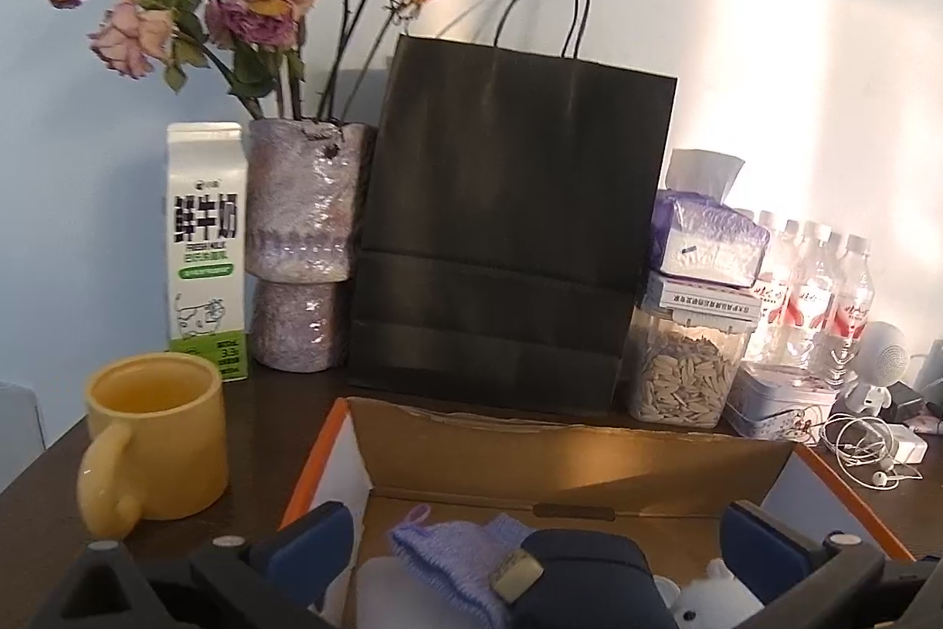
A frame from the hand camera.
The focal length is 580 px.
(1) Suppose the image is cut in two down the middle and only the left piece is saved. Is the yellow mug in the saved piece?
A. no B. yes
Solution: B
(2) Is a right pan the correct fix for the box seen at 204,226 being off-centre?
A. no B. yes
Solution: A
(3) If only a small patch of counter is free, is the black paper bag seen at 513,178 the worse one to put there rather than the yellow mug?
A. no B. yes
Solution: B
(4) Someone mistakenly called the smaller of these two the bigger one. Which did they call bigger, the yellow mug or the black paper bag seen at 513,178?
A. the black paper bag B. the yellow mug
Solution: B
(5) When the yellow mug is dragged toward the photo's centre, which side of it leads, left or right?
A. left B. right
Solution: B
